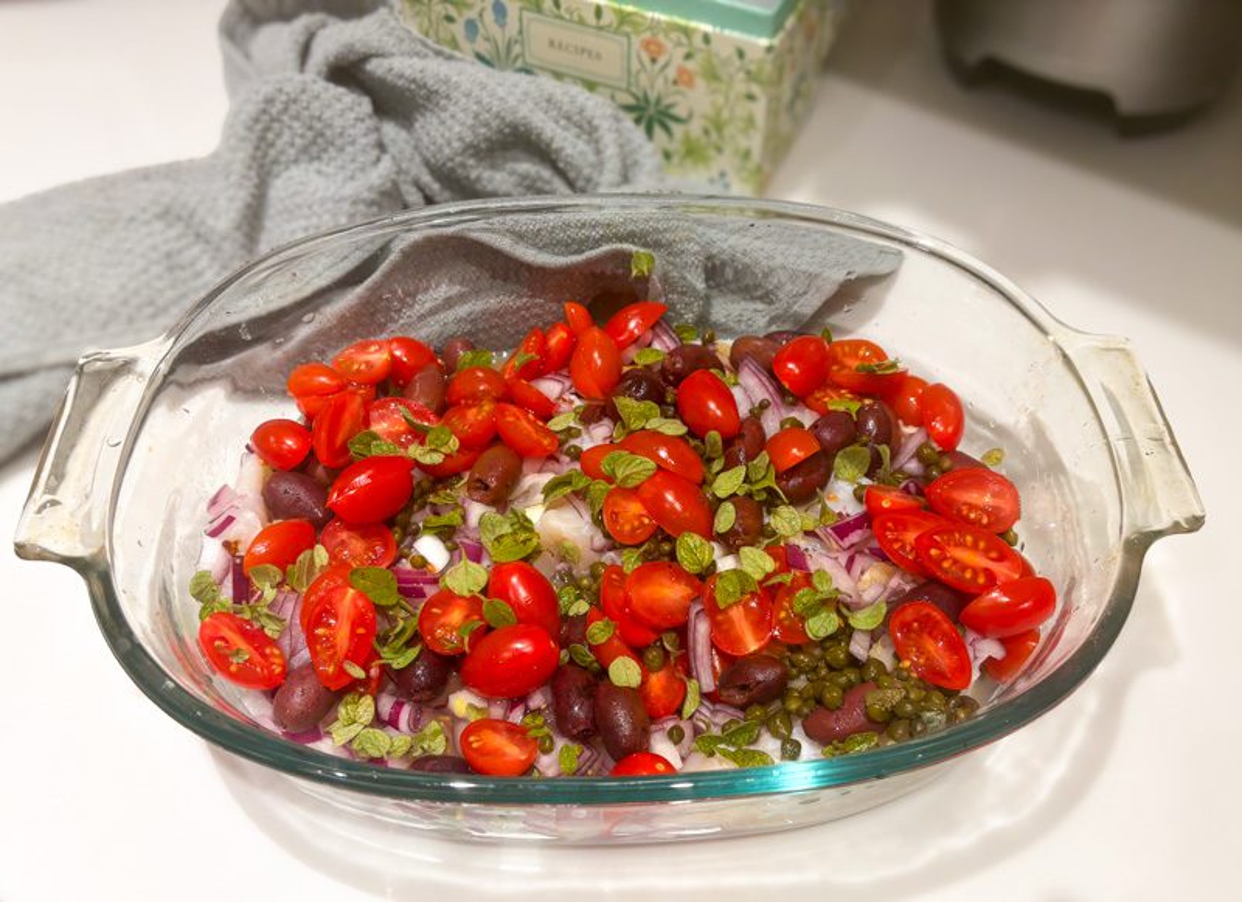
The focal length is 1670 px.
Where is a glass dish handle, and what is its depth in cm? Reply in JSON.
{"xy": [84, 457], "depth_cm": 49.0}
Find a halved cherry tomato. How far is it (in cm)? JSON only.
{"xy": [967, 558], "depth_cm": 50.1}
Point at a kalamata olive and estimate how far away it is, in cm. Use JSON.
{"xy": [842, 718], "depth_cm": 48.1}
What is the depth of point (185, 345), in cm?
53.5
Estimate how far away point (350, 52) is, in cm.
61.8
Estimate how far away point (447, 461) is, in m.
0.53
